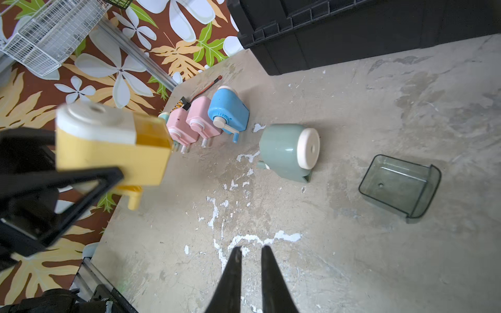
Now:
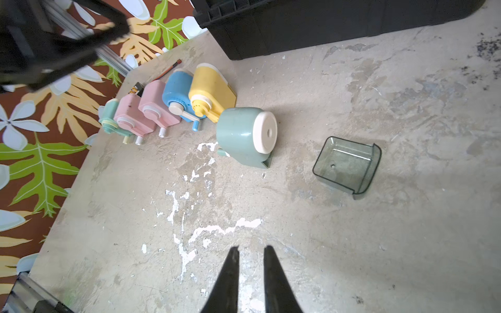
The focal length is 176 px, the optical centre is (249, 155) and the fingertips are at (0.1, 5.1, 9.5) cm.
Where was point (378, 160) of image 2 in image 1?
[437, 183]
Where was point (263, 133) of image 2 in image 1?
[307, 150]
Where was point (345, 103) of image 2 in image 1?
[395, 118]
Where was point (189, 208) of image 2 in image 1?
[229, 215]
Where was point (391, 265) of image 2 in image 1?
[456, 302]
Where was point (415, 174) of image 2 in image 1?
[485, 201]
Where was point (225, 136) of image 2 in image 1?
[269, 150]
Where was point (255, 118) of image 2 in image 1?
[299, 135]
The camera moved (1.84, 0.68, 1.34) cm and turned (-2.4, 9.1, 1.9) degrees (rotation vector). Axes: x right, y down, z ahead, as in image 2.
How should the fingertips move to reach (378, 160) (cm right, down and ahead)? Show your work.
In image 1: (437, 183)
Lens distortion: small
Corrected for the turn = (437, 183) rotated by (2.4, -9.1, -1.9) degrees = (385, 167)
Shift in x = 385 - 378 = 7 px, too small to triangulate
Estimated depth ≈ 19.6 cm
Right of the camera = (x - centre x) * depth / focal length = (378 - 249) * 19.6 / 176 = 14.4 cm
Down from the camera = (y - centre y) * depth / focal length = (160 - 155) * 19.6 / 176 = 0.6 cm
From the fingertips = (right, down, depth) - fingertips = (14.4, 0.6, 19.6) - (0.1, 5.1, 9.5) = (14.3, -4.5, 10.1) cm
Between the fingers? no
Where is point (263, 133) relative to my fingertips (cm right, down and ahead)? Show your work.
In image 1: (307, 150)
Lens distortion: small
Corrected for the turn = (307, 150) rotated by (2.4, -9.1, -1.9) degrees = (277, 142)
Shift in x = 277 - 263 = 14 px
Pixels from centre = 277 - 249 = 28 px
Depth = (focal length * move right - pixels from centre * move ahead) / shift = (176 * 1.84 - 28 * 1.34) / 14 = (323.84 - 37.52) / 14 = 286.32 / 14 = 20.5 cm
Right of the camera ≈ 1.7 cm
Down from the camera ≈ -2.4 cm
From the fingertips = (right, down, depth) - fingertips = (1.7, -2.4, 20.5) - (0.1, 5.1, 9.5) = (1.6, -7.5, 11.0) cm
Between the fingers? no
